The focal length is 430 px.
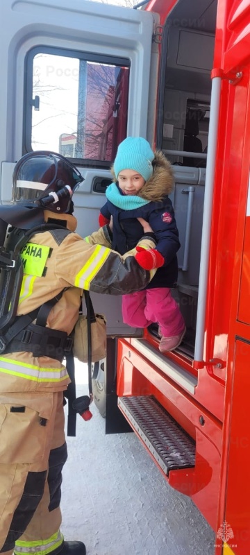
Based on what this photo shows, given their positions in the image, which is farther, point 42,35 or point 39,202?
point 42,35

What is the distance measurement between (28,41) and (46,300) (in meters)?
1.60

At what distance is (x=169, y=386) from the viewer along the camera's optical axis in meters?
2.23

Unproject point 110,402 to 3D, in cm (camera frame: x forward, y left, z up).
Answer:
(341, 11, -99)

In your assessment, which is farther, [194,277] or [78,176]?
[194,277]

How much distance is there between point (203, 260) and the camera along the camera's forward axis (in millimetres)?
1623

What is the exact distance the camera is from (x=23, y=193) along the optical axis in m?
1.89

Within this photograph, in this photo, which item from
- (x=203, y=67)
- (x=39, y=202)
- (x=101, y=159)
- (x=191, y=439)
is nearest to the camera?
(x=39, y=202)

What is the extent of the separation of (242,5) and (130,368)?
7.22 feet

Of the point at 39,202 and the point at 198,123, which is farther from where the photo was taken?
the point at 198,123

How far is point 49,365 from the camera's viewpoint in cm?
179

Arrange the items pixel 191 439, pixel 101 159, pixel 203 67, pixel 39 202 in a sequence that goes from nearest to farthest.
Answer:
pixel 39 202, pixel 191 439, pixel 101 159, pixel 203 67

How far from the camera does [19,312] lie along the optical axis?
5.86 feet

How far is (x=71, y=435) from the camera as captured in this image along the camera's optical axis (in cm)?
205

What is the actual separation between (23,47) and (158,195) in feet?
3.87

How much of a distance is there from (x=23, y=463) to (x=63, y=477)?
1.17 metres

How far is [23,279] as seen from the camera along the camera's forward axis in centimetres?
181

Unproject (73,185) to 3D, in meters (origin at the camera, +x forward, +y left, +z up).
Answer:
(2.01, 0.24, 0.43)

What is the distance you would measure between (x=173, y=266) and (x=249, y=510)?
137 cm

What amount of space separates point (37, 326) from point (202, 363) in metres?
0.68

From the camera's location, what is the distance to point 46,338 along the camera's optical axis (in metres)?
1.79

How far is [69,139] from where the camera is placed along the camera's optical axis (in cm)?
263

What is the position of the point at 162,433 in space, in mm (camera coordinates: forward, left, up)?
(2324, -204, -846)
